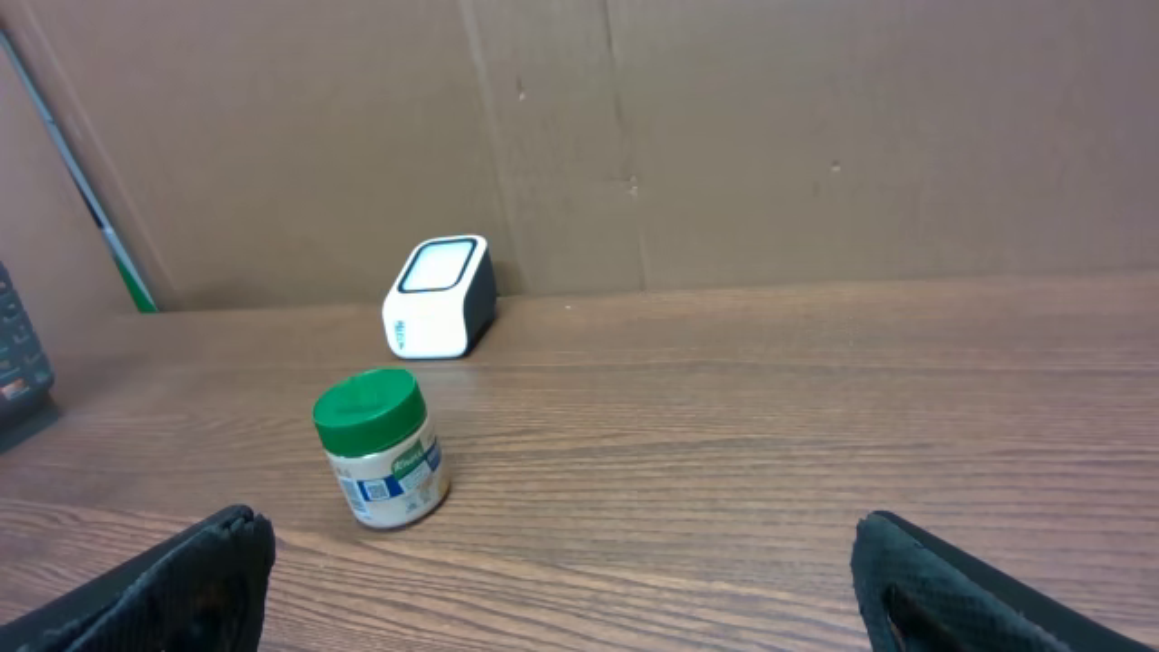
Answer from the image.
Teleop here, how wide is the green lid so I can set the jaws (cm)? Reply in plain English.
The green lid is approximately 6.1 centimetres in width.
